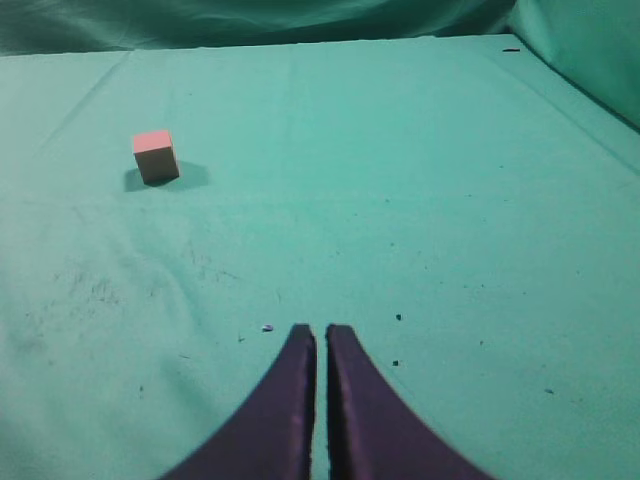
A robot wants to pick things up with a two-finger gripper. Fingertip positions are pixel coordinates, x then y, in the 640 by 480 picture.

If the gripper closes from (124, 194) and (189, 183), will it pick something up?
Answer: No

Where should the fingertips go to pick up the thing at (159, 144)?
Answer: [[127, 169], [190, 158]]

